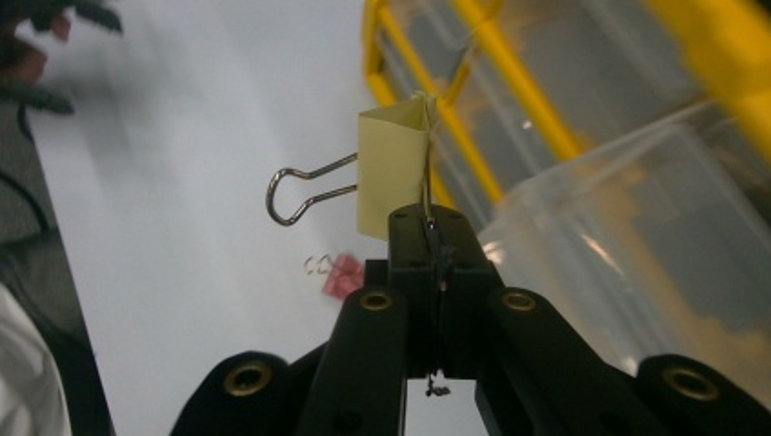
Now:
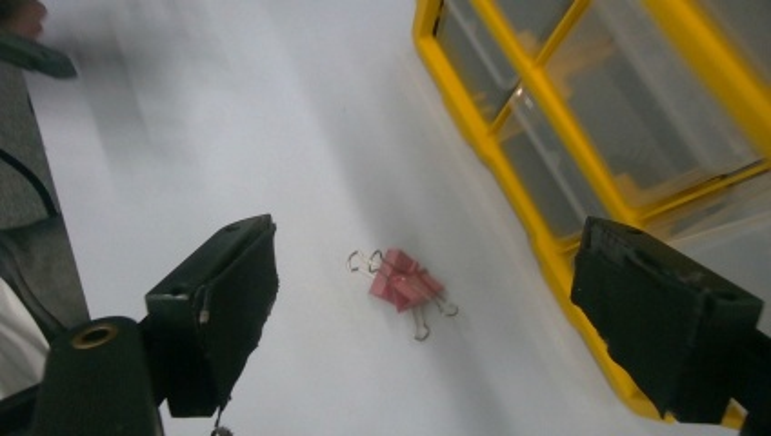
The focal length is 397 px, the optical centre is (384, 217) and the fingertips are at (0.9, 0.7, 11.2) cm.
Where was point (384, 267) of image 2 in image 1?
[333, 270]
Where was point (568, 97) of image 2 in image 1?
[470, 131]
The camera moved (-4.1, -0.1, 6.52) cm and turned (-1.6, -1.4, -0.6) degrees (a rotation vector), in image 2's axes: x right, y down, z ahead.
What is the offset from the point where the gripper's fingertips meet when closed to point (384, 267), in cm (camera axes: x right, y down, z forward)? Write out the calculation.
Match in image 1: (333, 270)
Lens distortion: small
With the camera's turn undone = (333, 270) rotated by (1.6, 1.4, 0.6) degrees = (342, 258)
Disparity in x = 342 - 384 = -42 px
Pixels from centre = 342 - 384 = -42 px
Depth = (focal length * move right - pixels from centre * move ahead) / disparity = (397 * (-4.1) - (-42) * 6.52) / (-42) = (-1627.7 - (-273.84)) / (-42) = -1353.86 / (-42) = 32.2 cm
Right of the camera = (x - centre x) * depth / focal length = (384 - 384) * 32.2 / 397 = 0.0 cm
Down from the camera = (y - centre y) * depth / focal length = (267 - 217) * 32.2 / 397 = 4.1 cm
From the fingertips = (right, down, depth) - fingertips = (0.0, 4.1, 32.2) - (0.9, 0.7, 11.2) = (-0.9, 3.4, 21.0) cm
Is that point where the fingertips would close? no
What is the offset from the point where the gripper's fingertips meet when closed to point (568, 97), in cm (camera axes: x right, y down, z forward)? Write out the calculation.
Match in image 1: (470, 131)
Lens distortion: small
With the camera's turn undone = (470, 131) rotated by (1.6, 1.4, 0.6) degrees = (482, 120)
Disparity in x = 482 - 568 = -86 px
Pixels from centre = 482 - 384 = 98 px
Depth = (focal length * move right - pixels from centre * move ahead) / disparity = (397 * (-4.1) - 98 * 6.52) / (-86) = (-1627.7 - 638.96) / (-86) = -2266.66 / (-86) = 26.4 cm
Right of the camera = (x - centre x) * depth / focal length = (568 - 384) * 26.4 / 397 = 12.2 cm
Down from the camera = (y - centre y) * depth / focal length = (97 - 217) * 26.4 / 397 = -8.0 cm
From the fingertips = (right, down, depth) - fingertips = (12.2, -8.0, 26.4) - (0.9, 0.7, 11.2) = (11.3, -8.7, 15.2) cm
Is that point where the fingertips would close? no
